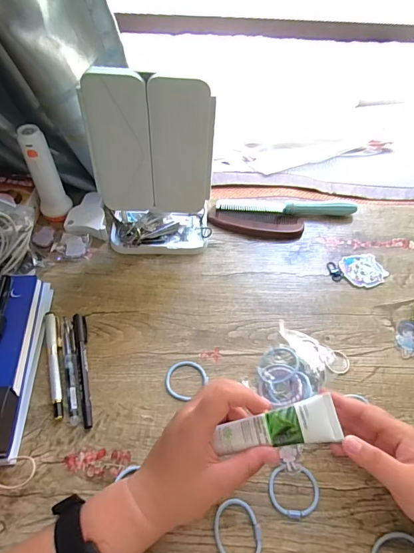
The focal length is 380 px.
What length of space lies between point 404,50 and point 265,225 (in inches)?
36.27

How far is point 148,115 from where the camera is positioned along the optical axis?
40.6cm

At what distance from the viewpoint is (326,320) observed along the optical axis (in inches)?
19.28

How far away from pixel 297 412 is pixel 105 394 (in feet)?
0.707

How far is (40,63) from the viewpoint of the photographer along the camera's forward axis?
404 millimetres

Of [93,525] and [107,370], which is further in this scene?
[107,370]

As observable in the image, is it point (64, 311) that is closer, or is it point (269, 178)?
point (64, 311)

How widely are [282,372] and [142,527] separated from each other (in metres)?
0.208

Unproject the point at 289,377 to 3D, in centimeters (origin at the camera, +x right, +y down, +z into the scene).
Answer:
(9.2, 11.2, 41.7)

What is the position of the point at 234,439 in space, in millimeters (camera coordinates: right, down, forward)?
(24, 140, 324)

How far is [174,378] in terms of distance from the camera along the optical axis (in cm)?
43.4

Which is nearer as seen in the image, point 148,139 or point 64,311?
point 148,139

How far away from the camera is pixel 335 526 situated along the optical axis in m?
0.355

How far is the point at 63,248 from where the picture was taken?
1.759ft

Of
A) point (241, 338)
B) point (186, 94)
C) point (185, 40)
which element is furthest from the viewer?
point (185, 40)

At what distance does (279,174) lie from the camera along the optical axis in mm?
879

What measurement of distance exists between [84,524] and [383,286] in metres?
0.450

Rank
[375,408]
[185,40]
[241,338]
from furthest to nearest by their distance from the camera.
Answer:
1. [185,40]
2. [241,338]
3. [375,408]

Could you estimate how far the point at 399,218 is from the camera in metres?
0.604

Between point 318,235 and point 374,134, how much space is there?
614mm

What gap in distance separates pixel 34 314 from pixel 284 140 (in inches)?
29.77

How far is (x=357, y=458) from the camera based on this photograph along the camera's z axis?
12.72 inches

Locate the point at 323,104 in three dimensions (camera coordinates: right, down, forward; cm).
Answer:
(36.3, -53.7, 117.5)
